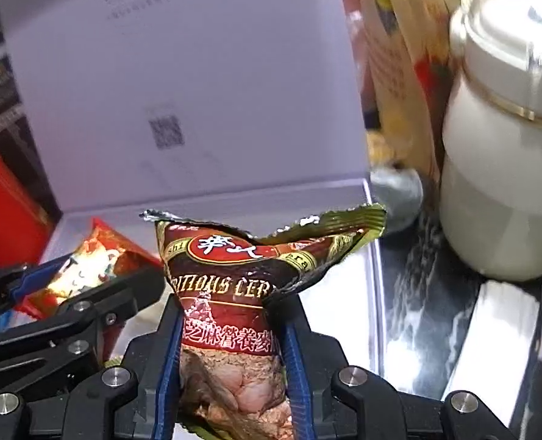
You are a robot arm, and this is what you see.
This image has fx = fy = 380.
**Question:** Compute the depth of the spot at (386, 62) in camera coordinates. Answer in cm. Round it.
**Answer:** ~18 centimetres

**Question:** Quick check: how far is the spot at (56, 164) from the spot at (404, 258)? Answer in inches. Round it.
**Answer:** ~10 inches

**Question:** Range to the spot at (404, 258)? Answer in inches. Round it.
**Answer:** ~9 inches

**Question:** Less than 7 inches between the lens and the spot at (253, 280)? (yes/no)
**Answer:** yes

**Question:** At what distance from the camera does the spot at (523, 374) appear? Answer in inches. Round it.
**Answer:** ~6 inches

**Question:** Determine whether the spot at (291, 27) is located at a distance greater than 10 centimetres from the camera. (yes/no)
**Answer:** yes

